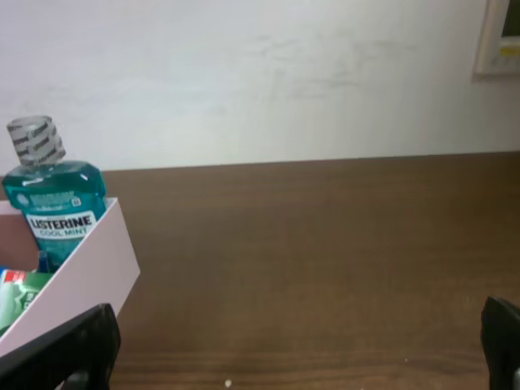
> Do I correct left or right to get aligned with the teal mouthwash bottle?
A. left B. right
A
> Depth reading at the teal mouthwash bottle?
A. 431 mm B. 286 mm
B
